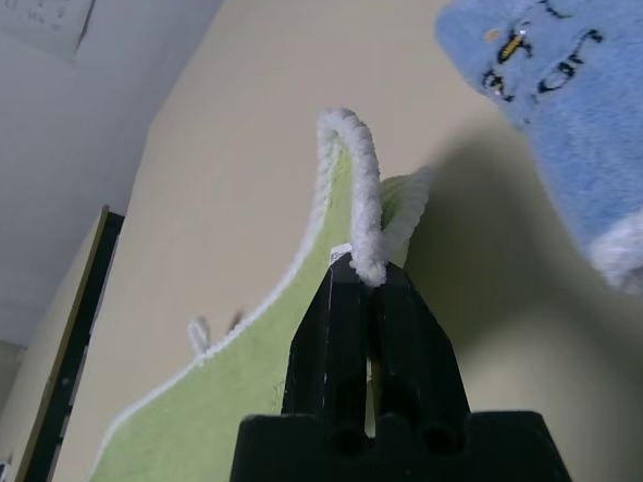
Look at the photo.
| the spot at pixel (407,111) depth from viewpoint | 27.5 cm. |
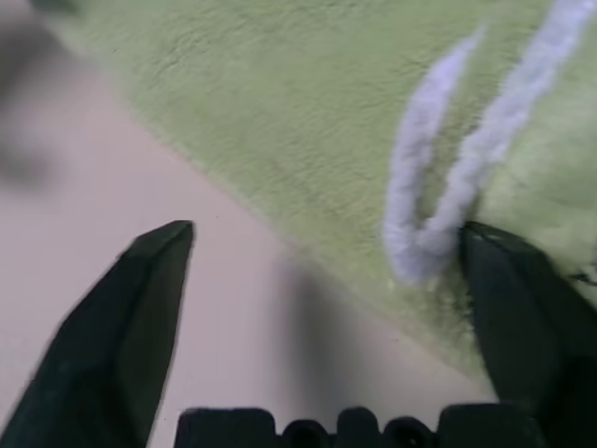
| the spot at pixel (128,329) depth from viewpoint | 8.0 cm. |
